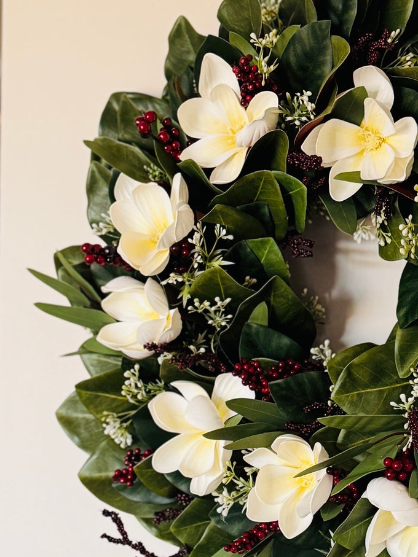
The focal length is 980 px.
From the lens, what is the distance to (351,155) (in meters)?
0.77

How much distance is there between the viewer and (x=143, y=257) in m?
0.85

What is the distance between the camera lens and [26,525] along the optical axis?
3.47ft

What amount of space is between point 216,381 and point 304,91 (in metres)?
0.26

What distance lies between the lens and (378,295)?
2.80 feet

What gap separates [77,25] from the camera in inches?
40.1

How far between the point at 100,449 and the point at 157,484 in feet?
0.27

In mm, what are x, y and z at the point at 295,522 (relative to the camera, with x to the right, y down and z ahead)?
(71, 199, 790)

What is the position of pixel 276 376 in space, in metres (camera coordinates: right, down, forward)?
(0.06, 0.08, 0.83)

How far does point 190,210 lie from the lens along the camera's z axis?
0.84m

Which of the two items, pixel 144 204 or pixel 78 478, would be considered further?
pixel 78 478

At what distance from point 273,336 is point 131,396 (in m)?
0.16

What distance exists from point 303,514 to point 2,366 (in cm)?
42

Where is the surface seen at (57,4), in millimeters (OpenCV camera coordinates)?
(-158, -287, 1032)

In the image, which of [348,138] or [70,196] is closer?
[348,138]

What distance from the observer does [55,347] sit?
104cm

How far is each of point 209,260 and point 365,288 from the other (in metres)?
0.14

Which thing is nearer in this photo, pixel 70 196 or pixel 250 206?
pixel 250 206

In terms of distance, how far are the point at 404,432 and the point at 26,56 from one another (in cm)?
57

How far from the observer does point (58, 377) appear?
104 centimetres

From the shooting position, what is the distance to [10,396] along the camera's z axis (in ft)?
3.50
